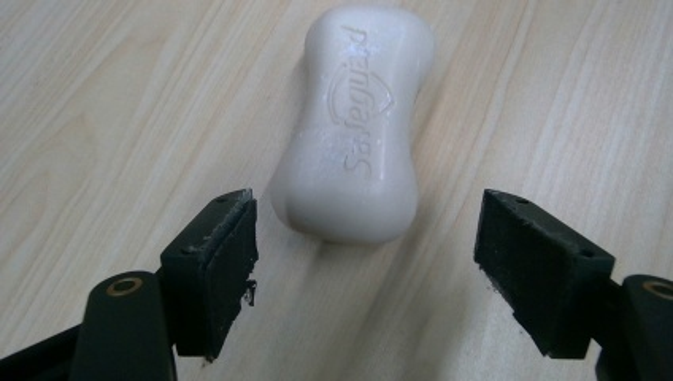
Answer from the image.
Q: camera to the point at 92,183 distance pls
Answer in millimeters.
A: approximately 152 mm
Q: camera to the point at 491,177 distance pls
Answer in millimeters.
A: approximately 138 mm
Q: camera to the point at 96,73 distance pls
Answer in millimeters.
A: approximately 167 mm
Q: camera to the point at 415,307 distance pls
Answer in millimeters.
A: approximately 128 mm
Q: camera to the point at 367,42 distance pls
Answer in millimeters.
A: approximately 122 mm
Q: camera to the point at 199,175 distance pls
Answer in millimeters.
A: approximately 148 mm
